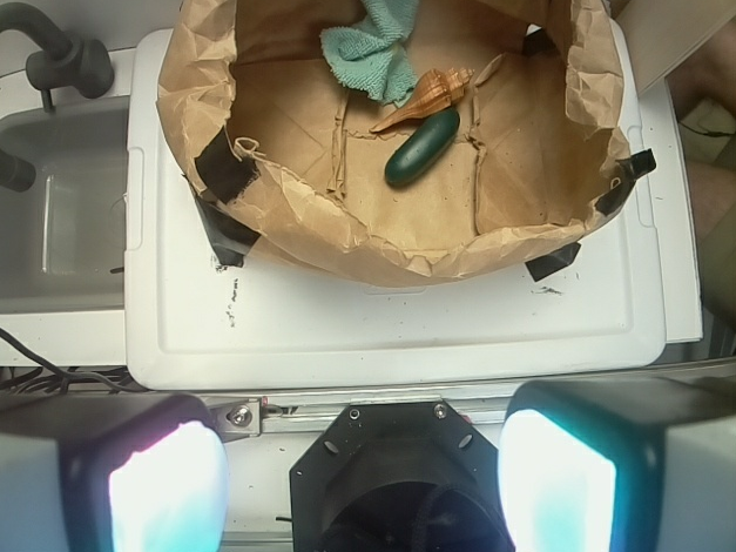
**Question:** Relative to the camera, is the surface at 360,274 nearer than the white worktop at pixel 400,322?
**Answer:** yes

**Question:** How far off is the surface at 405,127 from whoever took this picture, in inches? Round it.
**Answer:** It's 12 inches away.

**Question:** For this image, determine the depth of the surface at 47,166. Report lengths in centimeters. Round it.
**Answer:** 30 centimeters.

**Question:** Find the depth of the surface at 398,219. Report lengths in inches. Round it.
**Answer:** 12 inches from the camera.

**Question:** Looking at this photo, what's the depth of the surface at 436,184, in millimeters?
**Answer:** It's 300 millimeters away.

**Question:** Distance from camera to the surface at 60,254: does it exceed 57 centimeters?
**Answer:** no

